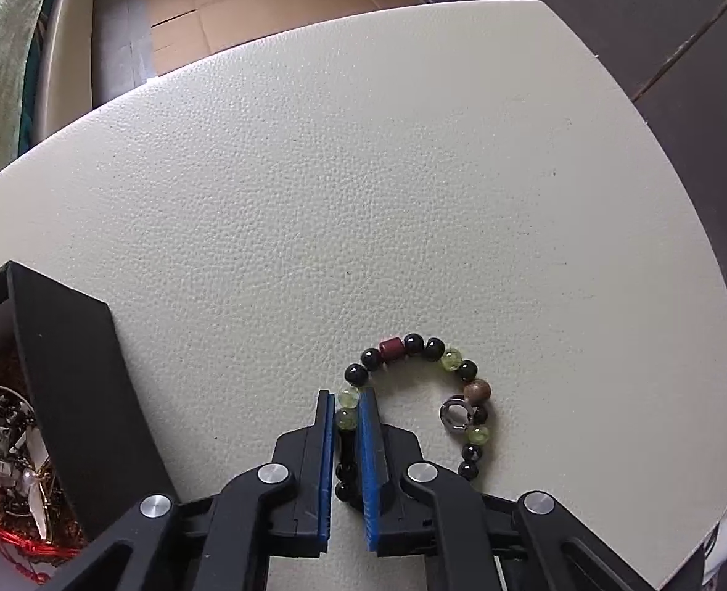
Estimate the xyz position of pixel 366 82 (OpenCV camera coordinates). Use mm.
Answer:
(3, -99, 157)

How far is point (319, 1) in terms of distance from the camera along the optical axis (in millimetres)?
745

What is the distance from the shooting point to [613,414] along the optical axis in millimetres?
136

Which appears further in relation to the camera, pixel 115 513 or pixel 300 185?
pixel 300 185

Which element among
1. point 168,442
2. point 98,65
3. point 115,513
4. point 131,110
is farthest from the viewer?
point 98,65

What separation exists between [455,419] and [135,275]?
5.19 inches

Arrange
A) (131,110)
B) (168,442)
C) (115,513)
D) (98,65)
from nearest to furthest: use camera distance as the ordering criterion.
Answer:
(115,513) → (168,442) → (131,110) → (98,65)

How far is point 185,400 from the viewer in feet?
0.397

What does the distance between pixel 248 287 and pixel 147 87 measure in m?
0.122

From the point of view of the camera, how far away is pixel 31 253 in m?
0.123

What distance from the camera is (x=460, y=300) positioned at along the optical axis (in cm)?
13.9

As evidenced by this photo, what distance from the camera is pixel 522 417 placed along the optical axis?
0.436 feet

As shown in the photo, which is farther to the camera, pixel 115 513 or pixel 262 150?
pixel 262 150

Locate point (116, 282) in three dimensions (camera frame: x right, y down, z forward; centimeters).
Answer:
(-9.6, -0.6, 12.6)

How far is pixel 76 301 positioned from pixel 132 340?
2.9 cm

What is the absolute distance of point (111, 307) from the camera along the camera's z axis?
124 millimetres

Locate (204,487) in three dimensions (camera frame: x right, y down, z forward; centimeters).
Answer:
(-5.7, 6.9, 11.5)

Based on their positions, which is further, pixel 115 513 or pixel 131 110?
pixel 131 110

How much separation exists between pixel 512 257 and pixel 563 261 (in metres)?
0.027

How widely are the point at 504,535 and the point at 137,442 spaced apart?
0.372ft

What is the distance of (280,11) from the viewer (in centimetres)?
72.6

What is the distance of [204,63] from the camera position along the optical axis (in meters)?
0.151

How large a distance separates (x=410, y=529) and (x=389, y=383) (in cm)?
6.7
